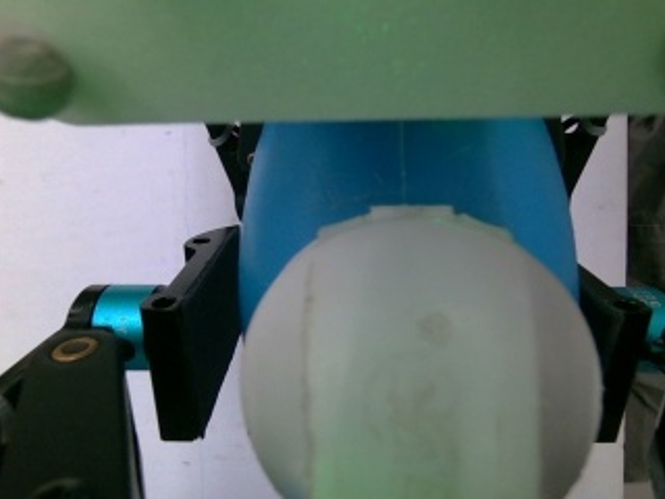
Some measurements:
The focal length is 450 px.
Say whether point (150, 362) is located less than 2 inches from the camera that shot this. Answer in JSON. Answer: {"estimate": false}
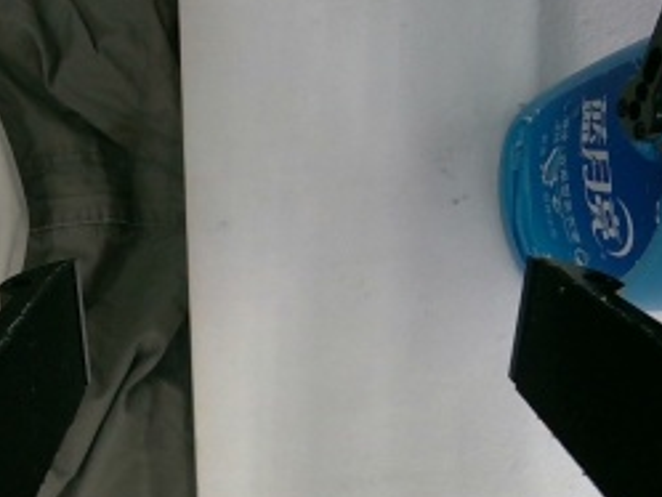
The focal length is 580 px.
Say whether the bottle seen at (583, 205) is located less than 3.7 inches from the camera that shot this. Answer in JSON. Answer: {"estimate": false}
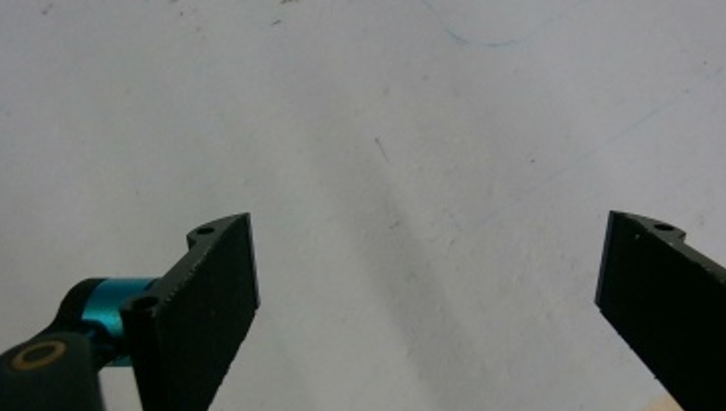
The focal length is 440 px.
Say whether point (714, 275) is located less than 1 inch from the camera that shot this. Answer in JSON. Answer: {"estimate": false}
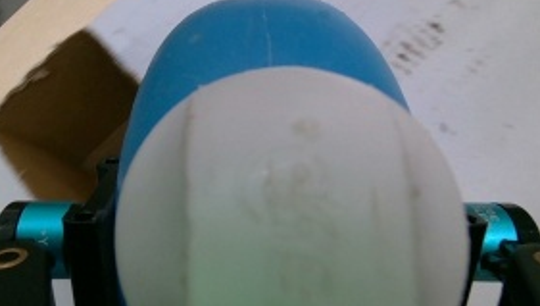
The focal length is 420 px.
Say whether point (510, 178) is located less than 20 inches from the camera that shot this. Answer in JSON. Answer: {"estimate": true}
